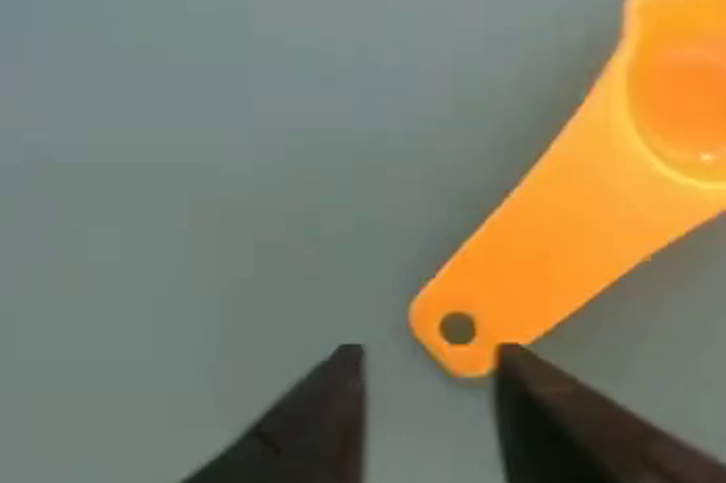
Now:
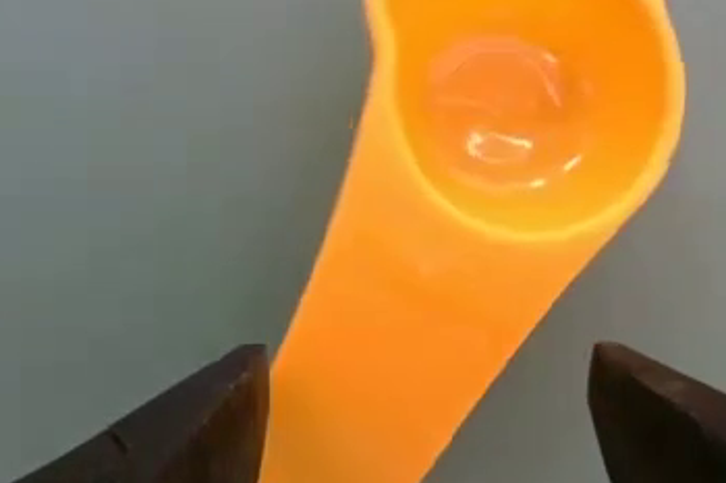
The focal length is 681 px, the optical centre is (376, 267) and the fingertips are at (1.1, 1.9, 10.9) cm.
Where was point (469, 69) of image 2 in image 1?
[685, 67]
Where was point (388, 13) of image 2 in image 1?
[639, 16]
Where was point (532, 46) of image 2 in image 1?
out of view
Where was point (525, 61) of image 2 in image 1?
out of view
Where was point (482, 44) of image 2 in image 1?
[699, 53]
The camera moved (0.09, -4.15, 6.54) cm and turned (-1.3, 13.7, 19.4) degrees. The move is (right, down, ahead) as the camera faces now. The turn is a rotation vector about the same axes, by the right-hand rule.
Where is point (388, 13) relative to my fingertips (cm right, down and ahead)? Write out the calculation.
In image 1: (639, 16)
Lens distortion: too large to triangulate
Depth by eye ≈ 9.2 cm
Right of the camera = (x − centre x) × depth ÷ focal length = (388 − 376) × 9.2 ÷ 681 = 0.2 cm
Down from the camera = (y − centre y) × depth ÷ focal length = (13 − 267) × 9.2 ÷ 681 = -3.4 cm
From the fingertips = (right, down, depth) − fingertips = (0.2, -3.4, 9.2) − (1.1, 1.9, 10.9) = (-0.9, -5.3, -1.7) cm
Between the fingers? no
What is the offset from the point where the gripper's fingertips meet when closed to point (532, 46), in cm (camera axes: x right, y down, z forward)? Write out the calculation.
In image 1: out of view, so can't triangulate
Depth by eye ≈ 10.5 cm
Right of the camera = (x − centre x) × depth ÷ focal length = (532 − 376) × 10.5 ÷ 681 = 2.4 cm
Down from the camera = (y − centre y) × depth ÷ focal length = (46 − 267) × 10.5 ÷ 681 = -3.4 cm
From the fingertips = (right, down, depth) − fingertips = (2.4, -3.4, 10.5) − (1.1, 1.9, 10.9) = (1.3, -5.3, -0.4) cm
Between the fingers? no
